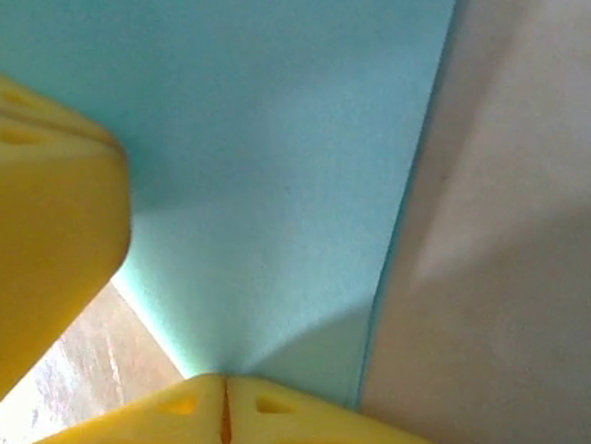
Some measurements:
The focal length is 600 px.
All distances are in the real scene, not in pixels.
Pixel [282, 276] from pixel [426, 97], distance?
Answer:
Looks like 1.2 inches.
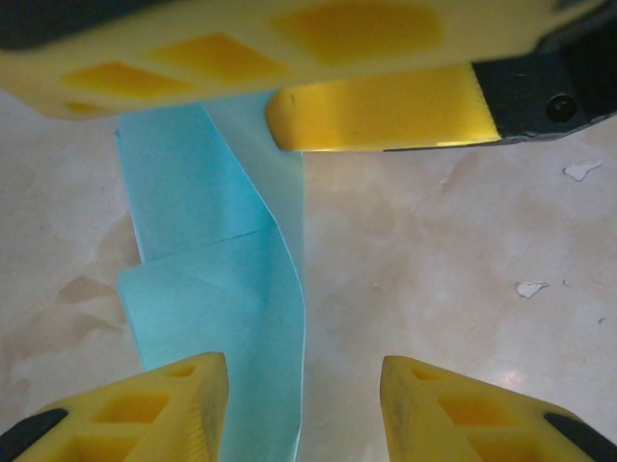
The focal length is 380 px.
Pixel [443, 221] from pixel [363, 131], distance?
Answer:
Looks like 1.9 inches.
